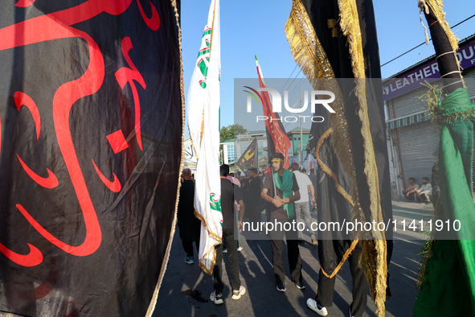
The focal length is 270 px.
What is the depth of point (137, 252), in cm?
120.3
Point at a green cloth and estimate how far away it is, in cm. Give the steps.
Position in the image: (285, 190)
Opposite edges: (284, 170), (290, 217)
Span in the image = √((290 − 284)² + (217 − 170)²) = 47 px
Physical span ≈ 60.8 cm
Distance from the camera = focal length × physical span ÷ span in the image = 270 × 60.8 ÷ 47 = 349.3 cm
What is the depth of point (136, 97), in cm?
125.6
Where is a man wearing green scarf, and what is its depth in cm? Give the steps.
Position in the image: (282, 220)
Opposite edges: (277, 153), (284, 290)
Span in the image = √((284 − 277)² + (290 − 153)²) = 137 px
Physical span ≈ 171.4 cm
Distance from the camera = focal length × physical span ÷ span in the image = 270 × 171.4 ÷ 137 = 337.8 cm
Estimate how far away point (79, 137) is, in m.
1.121
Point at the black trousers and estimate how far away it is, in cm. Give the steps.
Position in the image: (290, 252)
Opposite edges: (280, 219), (293, 281)
Span in the image = √((293 − 280)² + (281 − 219)²) = 63 px
Physical span ≈ 76.9 cm
Distance from the camera = focal length × physical span ÷ span in the image = 270 × 76.9 ÷ 63 = 329.6 cm
